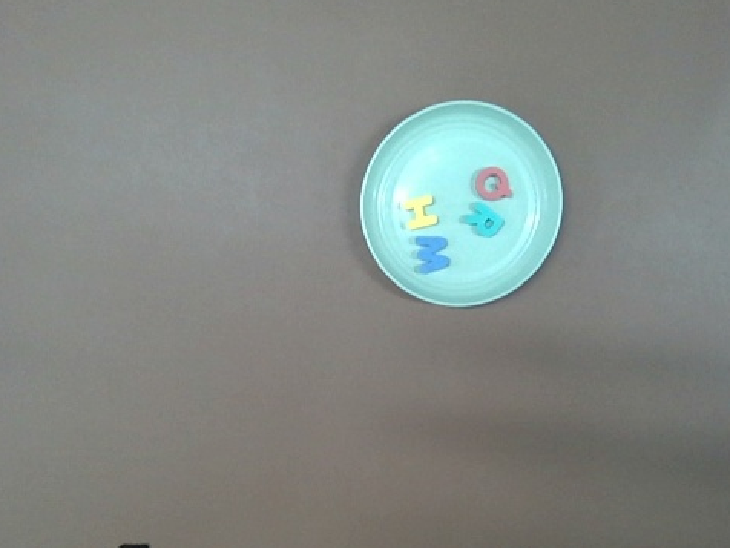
I'm about to grab the mint plate. How wide is it? Tell me briefly.
Answer:
For the mint plate, the width is 20.0 centimeters.
What depth would a depth sensor at the camera report for the mint plate? Tell me briefly.
Answer:
The depth of the mint plate is 61.1 centimeters.
